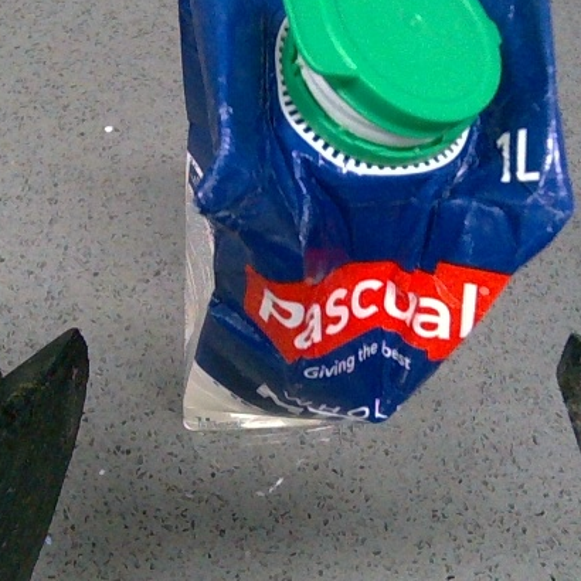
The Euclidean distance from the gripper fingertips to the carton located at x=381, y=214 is 2.9 centimeters.
